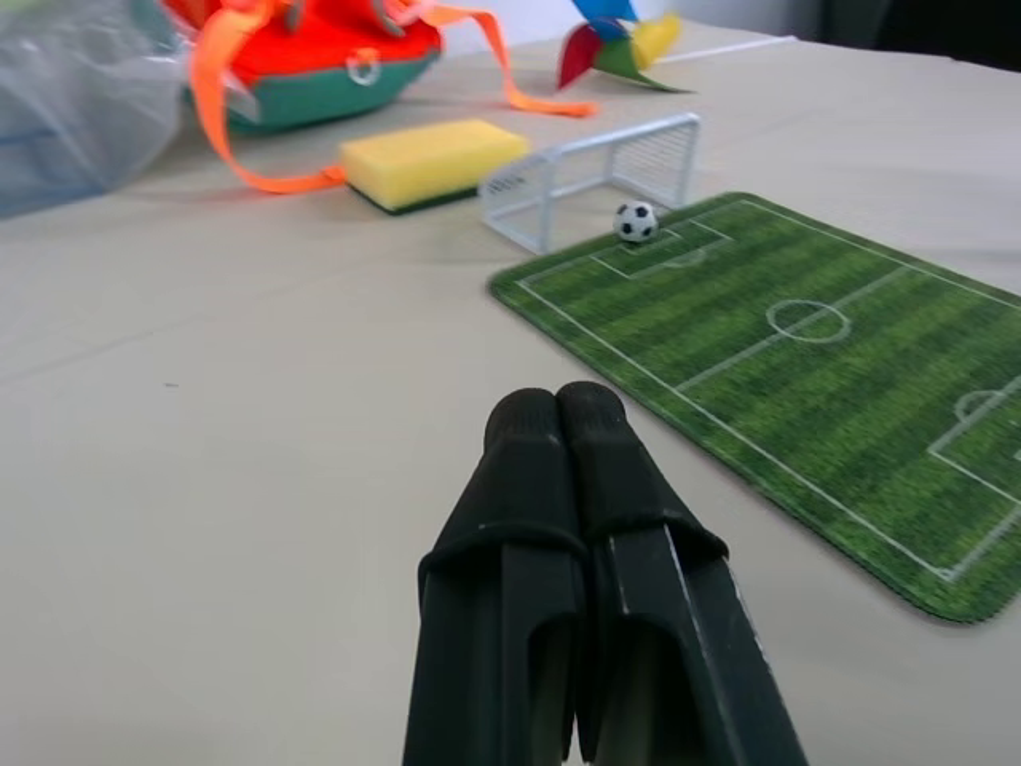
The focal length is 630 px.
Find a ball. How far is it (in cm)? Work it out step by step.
Location: (634, 219)
Edges: (614, 222), (658, 222)
Apparent size = 658 - 614 = 44 px
Physical size ~ 2.2 cm
Depth = focal length * physical size / apparent size = 630 * 2.2 / 44 = 31.5 cm
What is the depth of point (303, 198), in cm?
40.1
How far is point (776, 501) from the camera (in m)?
0.19
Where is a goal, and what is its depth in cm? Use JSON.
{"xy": [595, 174], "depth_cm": 40.1}
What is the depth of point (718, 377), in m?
0.24
